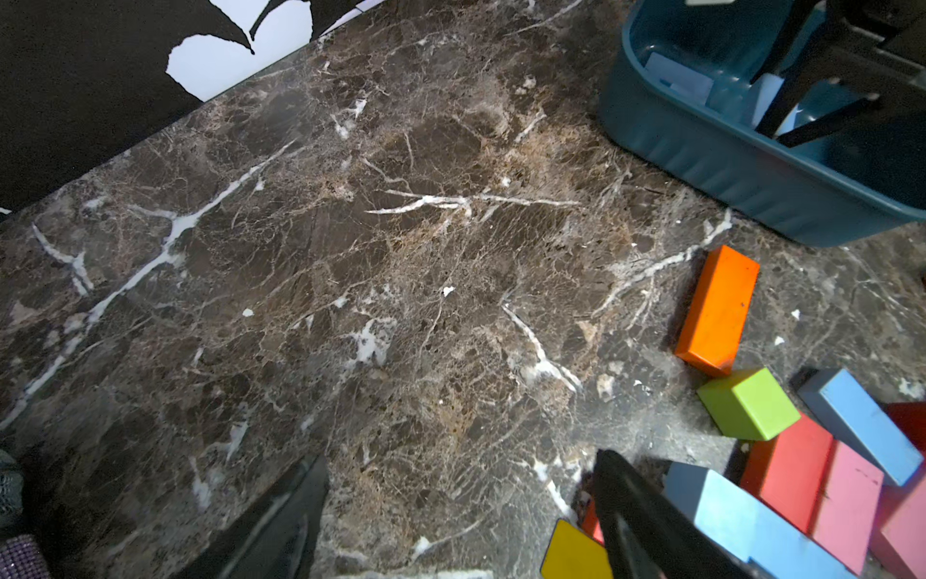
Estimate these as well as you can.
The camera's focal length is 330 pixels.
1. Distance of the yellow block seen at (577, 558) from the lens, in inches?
~6.8 inches
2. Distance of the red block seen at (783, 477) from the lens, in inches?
~7.5 inches
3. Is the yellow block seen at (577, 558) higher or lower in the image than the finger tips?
lower
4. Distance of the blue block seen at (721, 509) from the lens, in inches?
~6.7 inches
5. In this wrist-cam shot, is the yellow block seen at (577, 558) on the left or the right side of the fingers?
right
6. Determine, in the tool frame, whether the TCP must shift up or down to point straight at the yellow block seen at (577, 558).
down
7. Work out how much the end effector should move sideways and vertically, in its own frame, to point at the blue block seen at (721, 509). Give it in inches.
right: 5.5 inches and down: 3.5 inches
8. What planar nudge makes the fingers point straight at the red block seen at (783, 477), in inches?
right: 7.6 inches and down: 3.7 inches
